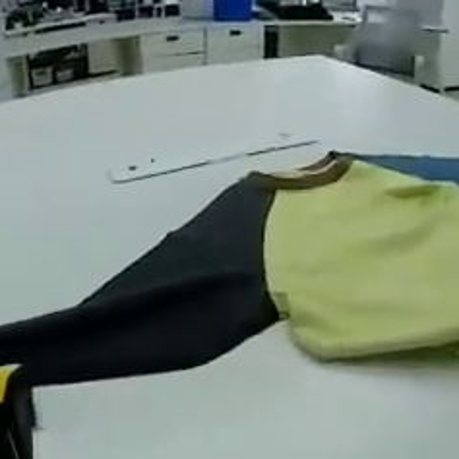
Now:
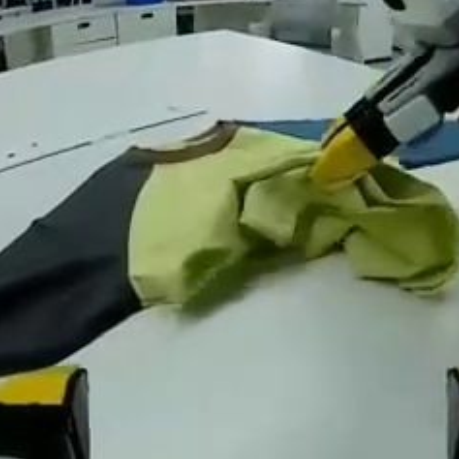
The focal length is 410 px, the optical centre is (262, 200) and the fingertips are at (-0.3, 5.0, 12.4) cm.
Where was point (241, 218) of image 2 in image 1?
[368, 248]
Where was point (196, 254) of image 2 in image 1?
[330, 278]
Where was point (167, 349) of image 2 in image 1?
[290, 365]
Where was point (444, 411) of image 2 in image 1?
out of view
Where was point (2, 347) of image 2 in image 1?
[146, 349]
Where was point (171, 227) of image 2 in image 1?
[302, 250]
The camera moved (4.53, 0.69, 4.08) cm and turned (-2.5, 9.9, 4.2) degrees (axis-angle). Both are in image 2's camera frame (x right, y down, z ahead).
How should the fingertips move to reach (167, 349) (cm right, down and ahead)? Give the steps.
Match in image 1: (290, 365)
Lens distortion: too large to triangulate
Depth ≈ 22.0 cm
Right of the camera ≈ -5.5 cm
Down from the camera ≈ 8.6 cm
From the fingertips = (right, down, depth) - fingertips = (-5.5, 8.6, 22.0) - (-0.3, 5.0, 12.4) = (-5.2, 3.6, 9.6) cm
Is that point where the fingertips would close? no
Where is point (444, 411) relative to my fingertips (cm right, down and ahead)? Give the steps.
Match in image 1: out of view, so can't triangulate
Depth ≈ 18.5 cm
Right of the camera ≈ 9.9 cm
Down from the camera ≈ 11.5 cm
From the fingertips = (right, down, depth) - fingertips = (9.9, 11.5, 18.5) - (-0.3, 5.0, 12.4) = (10.2, 6.5, 6.1) cm
Is that point where the fingertips would close? no
